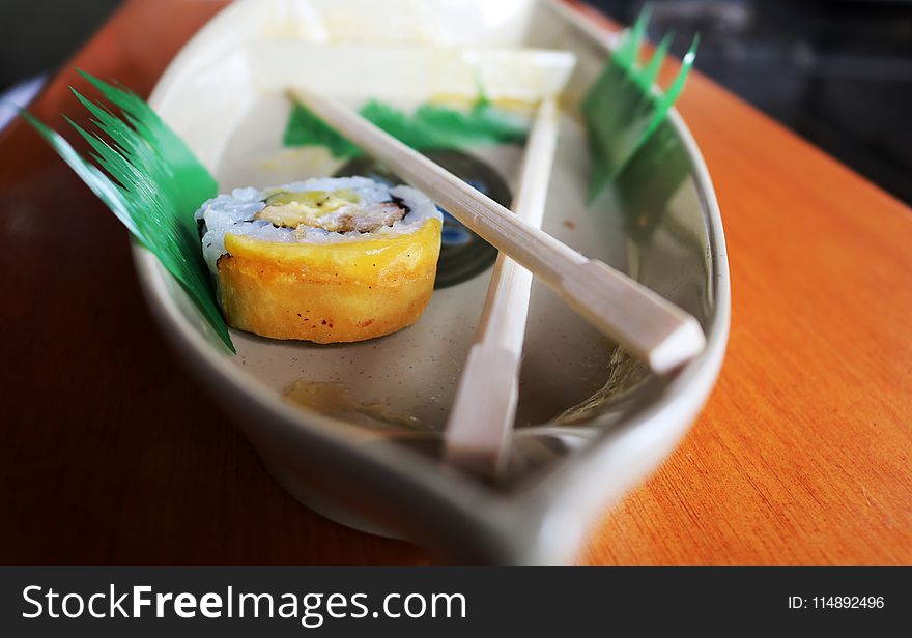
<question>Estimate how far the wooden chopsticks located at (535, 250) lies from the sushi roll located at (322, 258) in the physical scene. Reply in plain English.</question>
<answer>The straight-line distance between the sushi roll located at (322, 258) and the wooden chopsticks located at (535, 250) is 46 mm.</answer>
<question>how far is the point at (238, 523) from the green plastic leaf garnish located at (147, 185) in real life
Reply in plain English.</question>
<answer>Between the green plastic leaf garnish located at (147, 185) and the point at (238, 523), the distance is 75 mm.</answer>
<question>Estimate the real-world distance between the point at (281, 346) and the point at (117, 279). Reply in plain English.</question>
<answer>Straight-line distance, the point at (281, 346) to the point at (117, 279): 60 mm.</answer>
